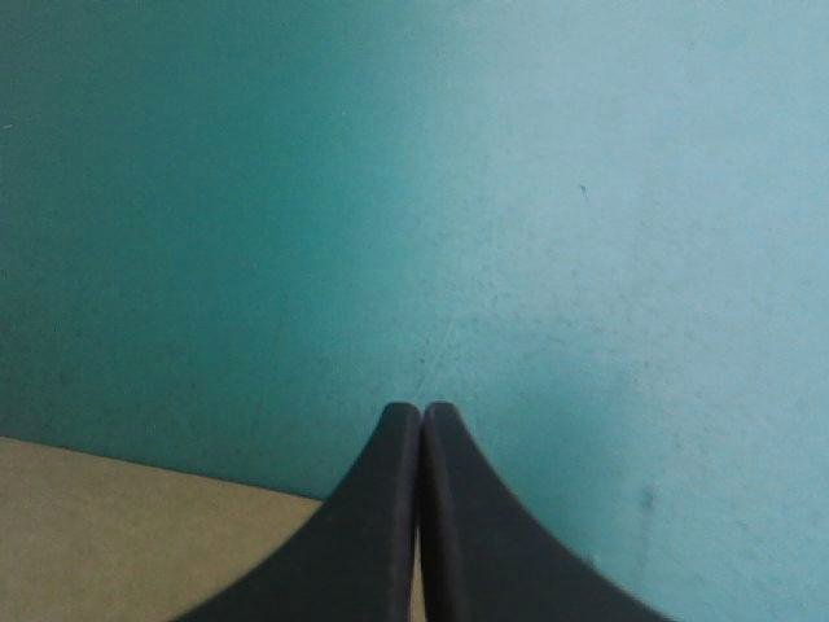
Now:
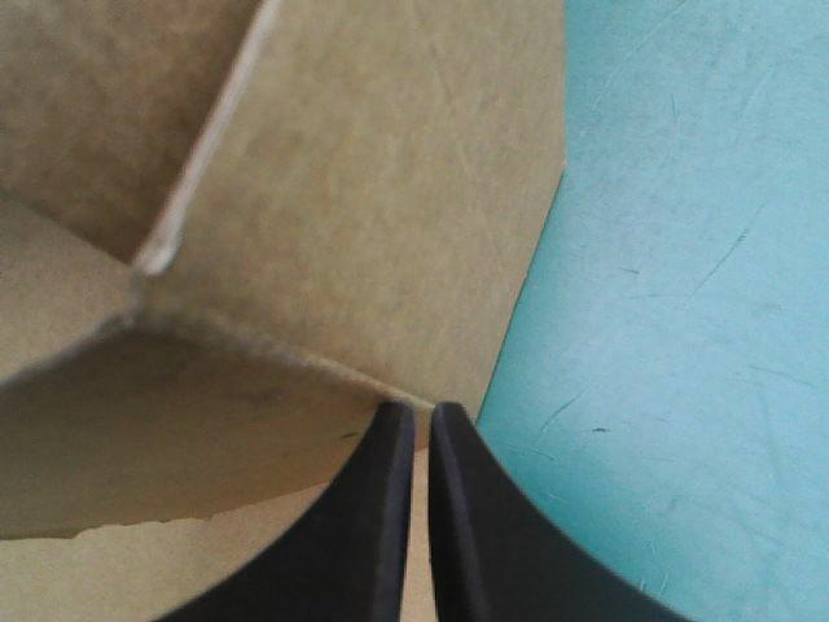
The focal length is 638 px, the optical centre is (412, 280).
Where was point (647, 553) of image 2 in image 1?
out of view
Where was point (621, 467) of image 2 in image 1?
out of view
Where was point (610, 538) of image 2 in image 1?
out of view
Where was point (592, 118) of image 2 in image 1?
hidden
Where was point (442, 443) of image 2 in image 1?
on the gripper
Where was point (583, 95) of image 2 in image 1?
hidden
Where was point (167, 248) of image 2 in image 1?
out of view
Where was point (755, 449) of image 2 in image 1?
out of view
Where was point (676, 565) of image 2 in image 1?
out of view
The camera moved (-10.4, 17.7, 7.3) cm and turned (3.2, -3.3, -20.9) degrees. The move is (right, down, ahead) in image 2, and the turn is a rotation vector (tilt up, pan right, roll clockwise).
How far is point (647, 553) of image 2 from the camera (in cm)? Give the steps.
Same point in image 1: out of view, so can't triangulate
Estimated depth ≈ 20.0 cm
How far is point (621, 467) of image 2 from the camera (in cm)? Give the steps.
Same point in image 1: out of view, so can't triangulate
Estimated depth ≈ 20.8 cm
